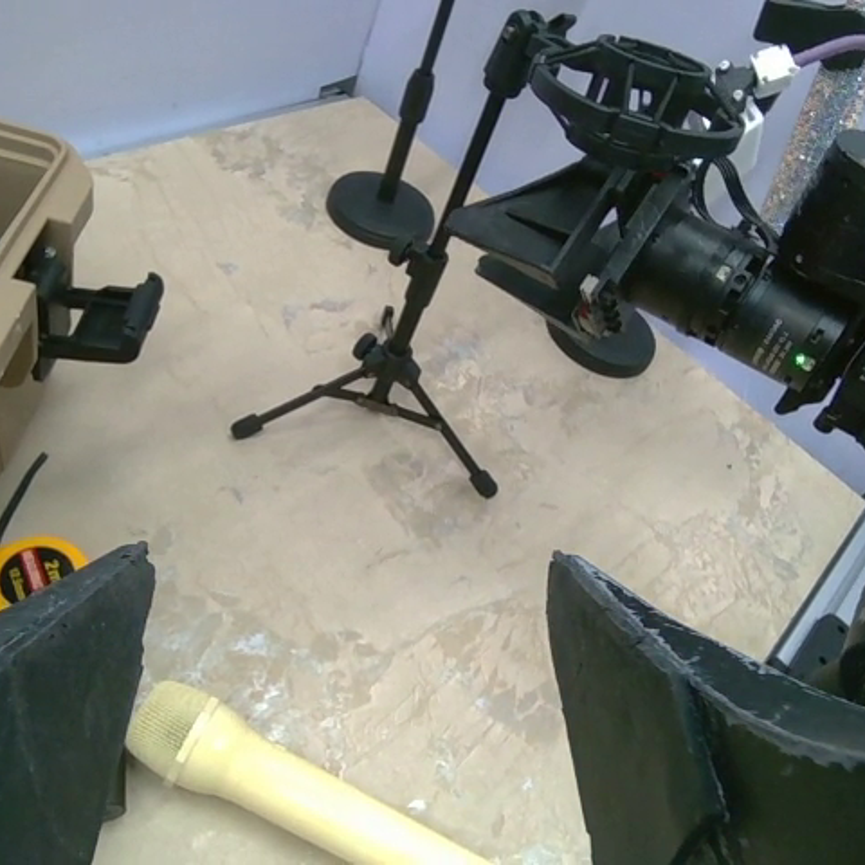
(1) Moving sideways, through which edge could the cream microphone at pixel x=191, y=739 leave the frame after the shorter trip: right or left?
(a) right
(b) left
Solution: (b)
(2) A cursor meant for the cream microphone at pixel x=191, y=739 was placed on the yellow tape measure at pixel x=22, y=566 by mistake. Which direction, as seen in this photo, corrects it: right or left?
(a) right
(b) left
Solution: (a)
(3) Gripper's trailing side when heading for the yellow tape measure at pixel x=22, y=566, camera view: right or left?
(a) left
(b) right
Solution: (b)
